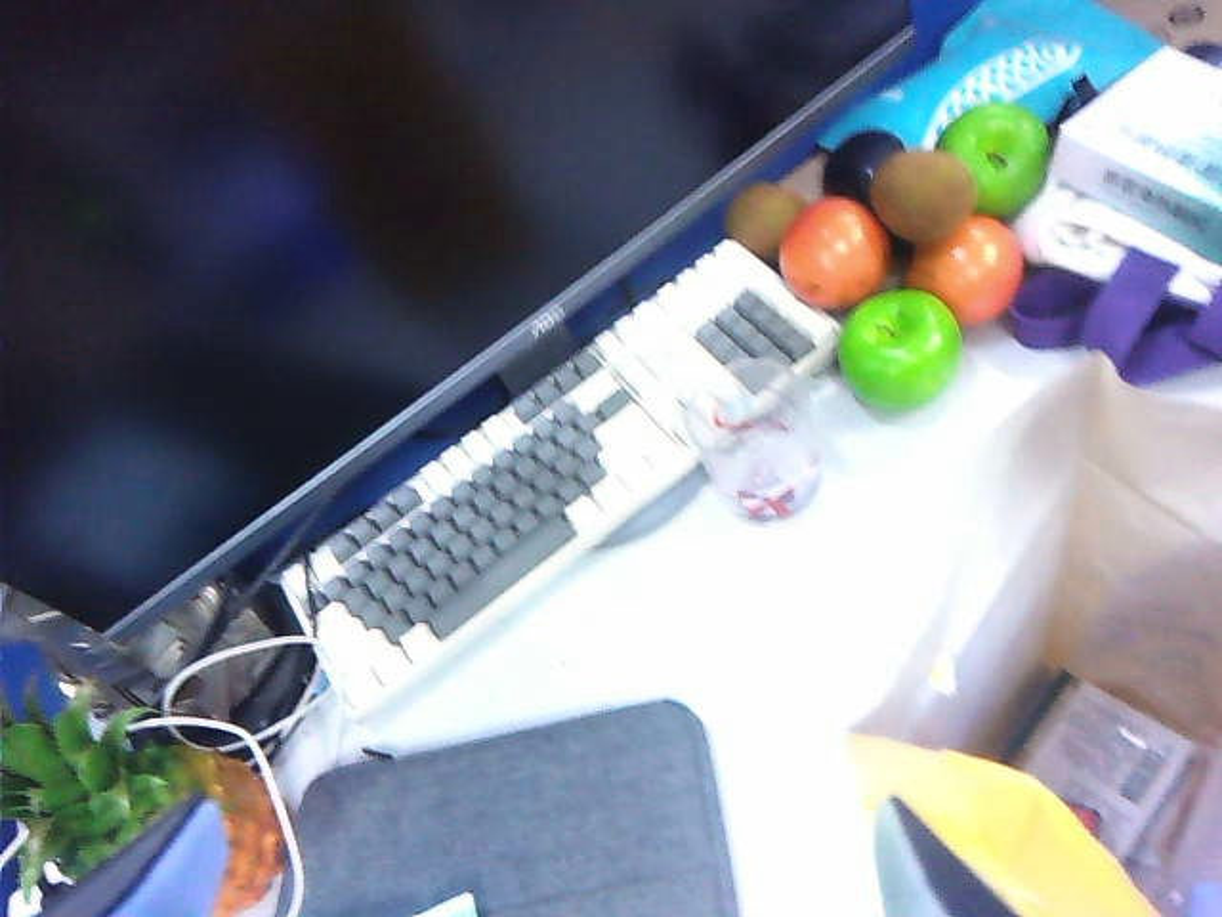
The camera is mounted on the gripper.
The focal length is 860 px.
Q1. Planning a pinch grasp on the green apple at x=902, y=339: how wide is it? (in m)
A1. 0.079 metres, roughly.

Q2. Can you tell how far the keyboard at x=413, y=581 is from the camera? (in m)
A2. Maybe 0.618 metres.

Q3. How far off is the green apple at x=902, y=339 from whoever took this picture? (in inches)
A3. Maybe 22.5 inches.

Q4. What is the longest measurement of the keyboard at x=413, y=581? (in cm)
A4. Estimated 43.0 centimetres.

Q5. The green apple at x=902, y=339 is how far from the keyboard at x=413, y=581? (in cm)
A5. Estimated: 37.6 centimetres.

